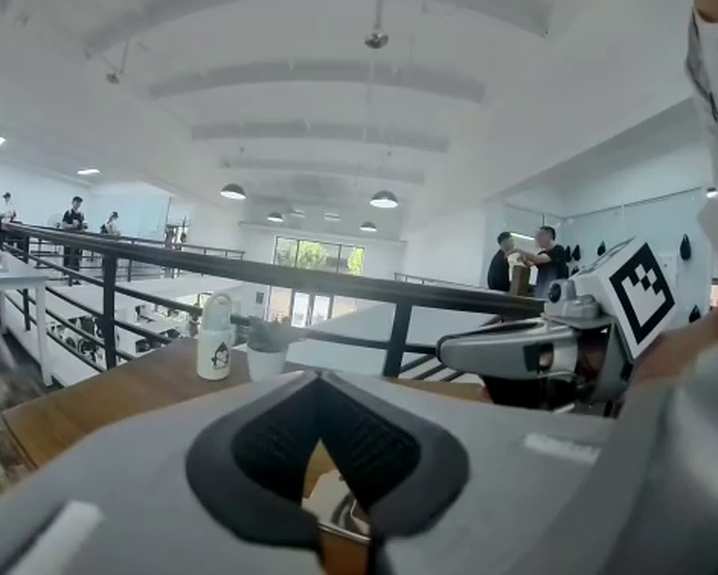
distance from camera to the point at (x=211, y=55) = 169 cm
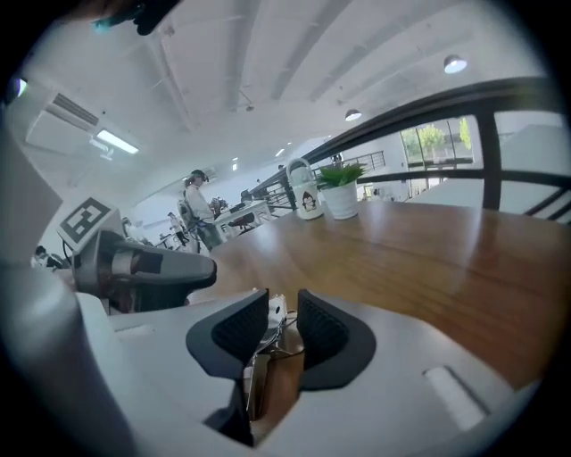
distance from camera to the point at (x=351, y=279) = 17 cm
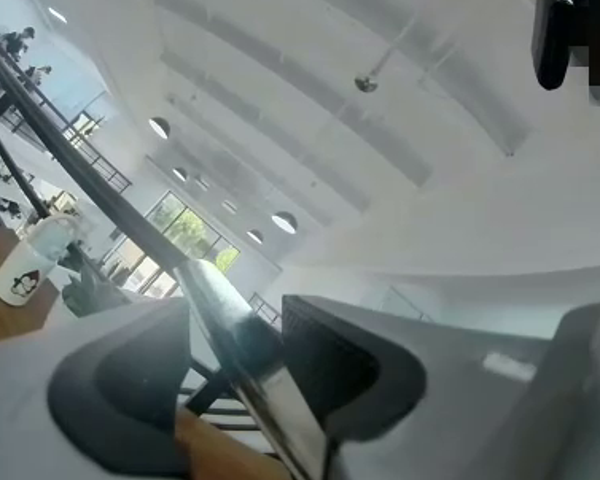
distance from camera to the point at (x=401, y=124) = 279 cm
